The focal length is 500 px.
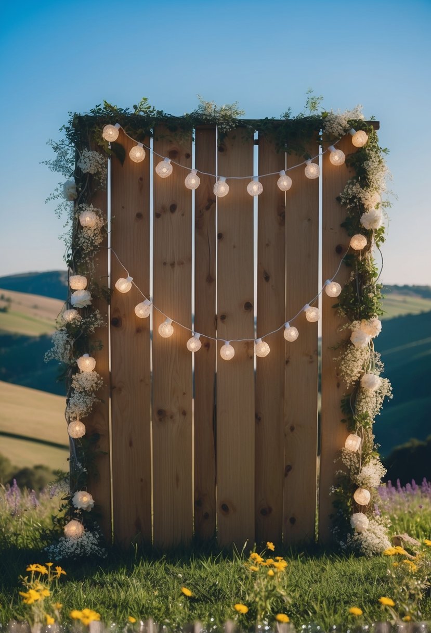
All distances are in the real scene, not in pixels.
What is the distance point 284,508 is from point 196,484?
54 cm

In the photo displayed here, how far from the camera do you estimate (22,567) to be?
267 cm

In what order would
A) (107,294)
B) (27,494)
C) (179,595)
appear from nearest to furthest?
(179,595) → (107,294) → (27,494)

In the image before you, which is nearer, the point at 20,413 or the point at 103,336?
the point at 103,336

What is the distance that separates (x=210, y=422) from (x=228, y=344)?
0.48 metres

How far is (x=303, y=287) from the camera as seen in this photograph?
2922 millimetres

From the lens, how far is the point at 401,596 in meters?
2.13

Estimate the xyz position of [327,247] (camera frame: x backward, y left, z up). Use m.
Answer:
(-2.93, -0.65, 0.40)

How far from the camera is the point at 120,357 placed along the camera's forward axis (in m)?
2.91

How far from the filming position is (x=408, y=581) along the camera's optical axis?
2131 millimetres

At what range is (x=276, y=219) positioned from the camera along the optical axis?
9.56ft

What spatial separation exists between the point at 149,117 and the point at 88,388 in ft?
5.16

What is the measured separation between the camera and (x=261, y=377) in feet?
9.66

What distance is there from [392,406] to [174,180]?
2.91 metres

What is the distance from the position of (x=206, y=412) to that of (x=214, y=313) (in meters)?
0.58

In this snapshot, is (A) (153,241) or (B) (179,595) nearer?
(B) (179,595)

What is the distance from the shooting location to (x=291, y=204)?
2.91 metres

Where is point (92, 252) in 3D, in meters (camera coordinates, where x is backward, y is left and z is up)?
(-2.89, 0.71, 0.37)

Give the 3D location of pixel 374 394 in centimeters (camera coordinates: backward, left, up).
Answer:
(-290, -91, -45)

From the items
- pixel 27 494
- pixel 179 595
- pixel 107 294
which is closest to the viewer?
pixel 179 595

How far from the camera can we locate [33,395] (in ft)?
14.7

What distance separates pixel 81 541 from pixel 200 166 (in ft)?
7.22

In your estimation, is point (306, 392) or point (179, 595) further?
point (306, 392)
